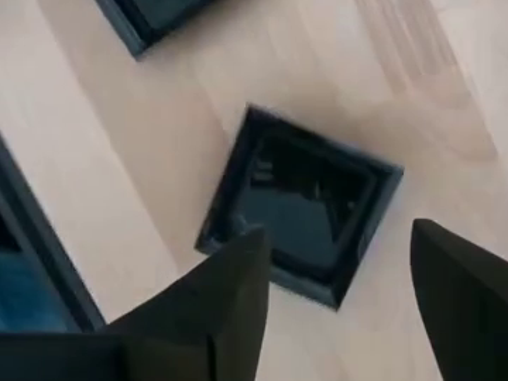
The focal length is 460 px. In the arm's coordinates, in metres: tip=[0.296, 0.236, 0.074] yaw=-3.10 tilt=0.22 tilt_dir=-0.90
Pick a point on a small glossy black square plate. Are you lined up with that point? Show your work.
Small glossy black square plate: pixel (301, 203)
Going straight down, the gripper lands at: (344, 176)
Gap right in the picture ~ -0.016 m
Gap up in the picture ~ -0.010 m
Picture right, in the arm's axes = (cos(yaw), sin(yaw)) = (cos(-3.10), sin(-3.10)) = (-0.999, -0.042)
Picture up, in the arm's axes = (-sin(yaw), cos(yaw)) = (0.042, -0.999)
Move = gap right * picture right + gap up * picture up = -0.016 * (-0.999, -0.042) + (-0.010) * (0.042, -0.999) = (0.016, 0.011) m
New position = tip + move = (0.296, 0.236) + (0.016, 0.011) = (0.312, 0.247) m
Distance to move = sqrt(0.016**2 + 0.011**2) = 0.019 m
Lined up (within 0.02 m)? 0.019 < 0.02, so yes
